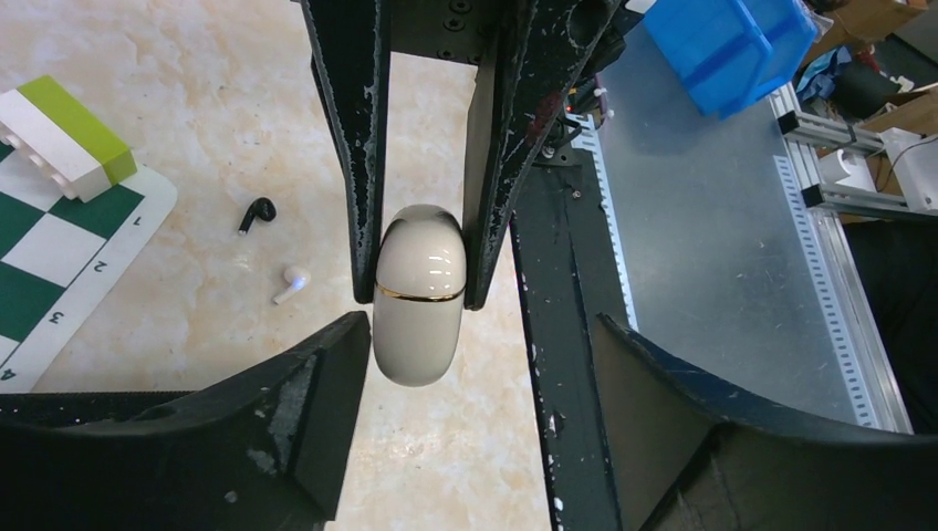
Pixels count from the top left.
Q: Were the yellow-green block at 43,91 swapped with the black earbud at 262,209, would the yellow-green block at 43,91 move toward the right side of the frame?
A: Yes.
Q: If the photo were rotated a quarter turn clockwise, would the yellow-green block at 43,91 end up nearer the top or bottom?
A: Top.
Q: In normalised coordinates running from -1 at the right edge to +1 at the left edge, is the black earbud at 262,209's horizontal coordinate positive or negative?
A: Positive.
